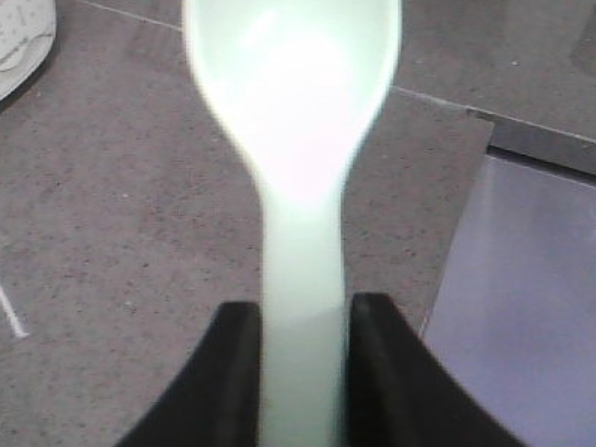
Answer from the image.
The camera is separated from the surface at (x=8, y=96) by 27.9 in.
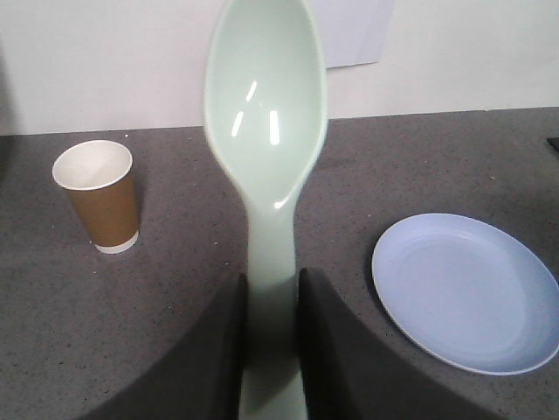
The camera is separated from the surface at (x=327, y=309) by 3.7 in.
